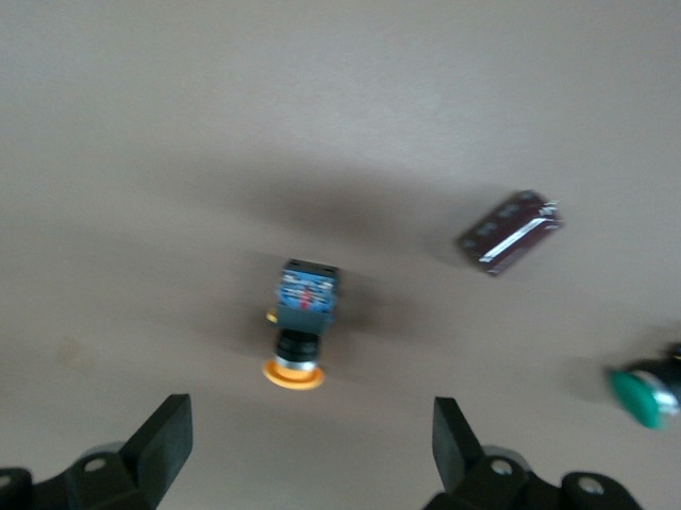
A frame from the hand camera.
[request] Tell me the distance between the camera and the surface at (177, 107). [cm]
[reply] 25.7 cm
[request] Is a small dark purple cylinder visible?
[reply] yes
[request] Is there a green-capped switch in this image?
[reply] yes
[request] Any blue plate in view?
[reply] no
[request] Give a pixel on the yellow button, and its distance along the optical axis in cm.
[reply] (302, 324), 25.5 cm
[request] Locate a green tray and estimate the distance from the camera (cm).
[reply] no green tray visible
